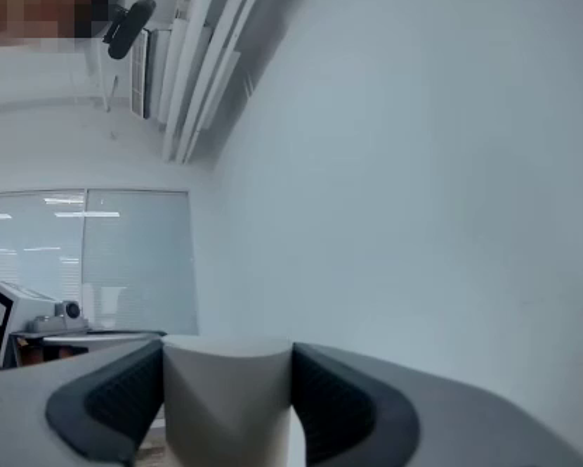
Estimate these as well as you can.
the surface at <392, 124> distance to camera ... 0.7 m
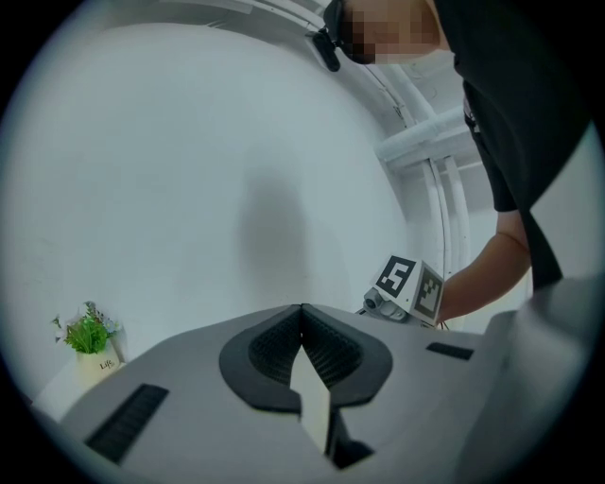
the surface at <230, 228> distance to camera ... 0.4 m
